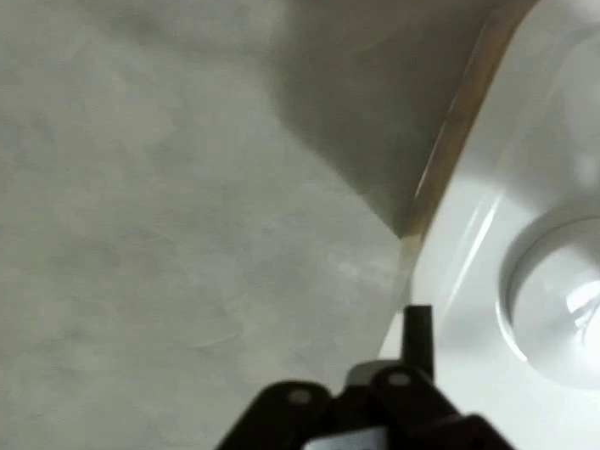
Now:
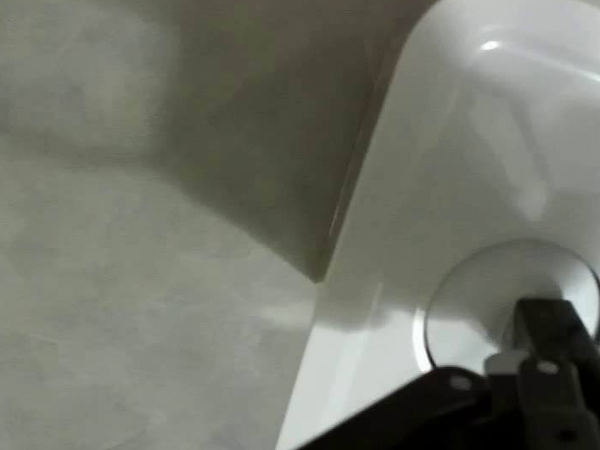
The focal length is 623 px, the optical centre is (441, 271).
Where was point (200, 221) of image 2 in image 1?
[327, 154]
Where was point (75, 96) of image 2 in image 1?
[239, 18]
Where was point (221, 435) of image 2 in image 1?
[303, 354]
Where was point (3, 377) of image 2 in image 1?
[124, 264]
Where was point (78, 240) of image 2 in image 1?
[215, 152]
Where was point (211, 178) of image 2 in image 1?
[346, 116]
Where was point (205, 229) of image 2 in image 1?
[330, 163]
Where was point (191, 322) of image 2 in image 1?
[299, 246]
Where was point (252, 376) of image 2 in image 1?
[343, 306]
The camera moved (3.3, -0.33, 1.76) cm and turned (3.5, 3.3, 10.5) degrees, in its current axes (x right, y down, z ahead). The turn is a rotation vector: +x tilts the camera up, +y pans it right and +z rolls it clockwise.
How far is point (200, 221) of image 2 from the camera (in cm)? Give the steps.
Match in image 1: (327, 154)
Lens distortion: small
Without the rotation = (327, 154) rotated by (-3.5, -3.3, -10.5) degrees = (275, 218)
Parallax in x = 275 - 200 = 75 px
Pixels from centre = 275 - 441 = -166 px
Depth = (focal length * move right - pixels from centre * move ahead) / parallax = (623 * 3.3 - (-166) * 1.76) / 75 = (2055.9 - (-292.16)) / 75 = 2348.06 / 75 = 31.3 cm
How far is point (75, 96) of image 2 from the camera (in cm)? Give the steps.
Match in image 1: (239, 18)
Lens distortion: small
Without the rotation = (239, 18) rotated by (-3.5, -3.3, -10.5) degrees = (164, 100)
Parallax in x = 164 - 75 = 89 px
Pixels from centre = 164 - 441 = -277 px
Depth = (focal length * move right - pixels from centre * move ahead) / parallax = (623 * 3.3 - (-277) * 1.76) / 89 = (2055.9 - (-487.52)) / 89 = 2543.42 / 89 = 28.6 cm
